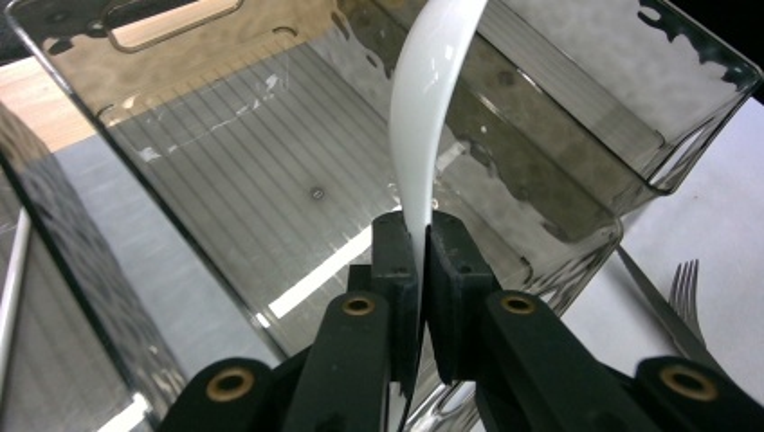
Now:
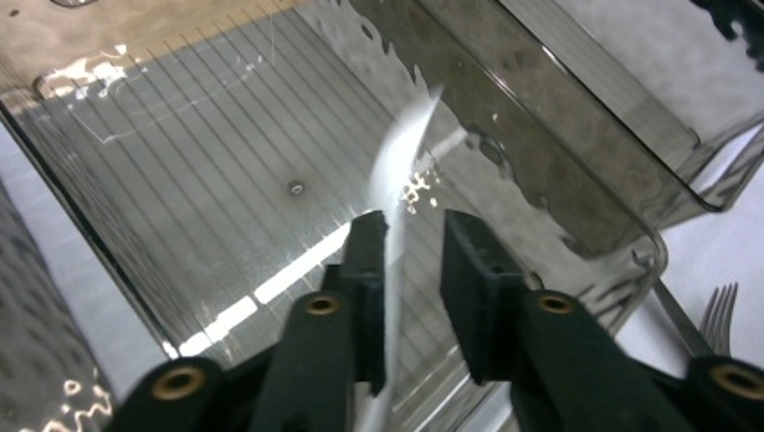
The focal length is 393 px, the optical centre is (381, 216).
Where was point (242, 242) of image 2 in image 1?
[274, 239]
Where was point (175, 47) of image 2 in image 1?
[209, 79]
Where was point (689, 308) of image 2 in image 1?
[660, 285]
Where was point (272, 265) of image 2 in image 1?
[301, 257]
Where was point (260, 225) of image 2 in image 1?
[288, 225]
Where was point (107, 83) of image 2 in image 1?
[155, 112]
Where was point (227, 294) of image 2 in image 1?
[265, 282]
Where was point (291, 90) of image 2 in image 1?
[308, 112]
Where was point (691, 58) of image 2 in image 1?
[650, 71]
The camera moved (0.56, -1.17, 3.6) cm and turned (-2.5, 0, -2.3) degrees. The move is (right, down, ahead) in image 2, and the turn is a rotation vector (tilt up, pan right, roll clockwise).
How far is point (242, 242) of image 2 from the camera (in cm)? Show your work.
Same point in image 1: (274, 239)
Lens distortion: small
Corrected for the turn = (274, 239) rotated by (2.5, 0, 2.3) degrees = (274, 218)
Shift in x = 274 - 242 = 32 px
Pixels from centre = 274 - 381 = -107 px
Depth = (focal length × move right - pixels from centre × move ahead) / shift = (393 × 0.56 - (-107) × 3.6) / 32 = (220.08 - (-385.2)) / 32 = 605.28 / 32 = 18.9 cm
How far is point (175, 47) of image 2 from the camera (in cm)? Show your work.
Same point in image 1: (209, 79)
Lens distortion: small
Corrected for the turn = (209, 79) rotated by (2.5, 0, 2.3) degrees = (212, 52)
Shift in x = 212 - 175 = 37 px
Pixels from centre = 212 - 381 = -169 px
Depth = (focal length × move right - pixels from centre × move ahead) / shift = (393 × 0.56 - (-169) × 3.6) / 37 = (220.08 - (-608.4)) / 37 = 828.48 / 37 = 22.4 cm
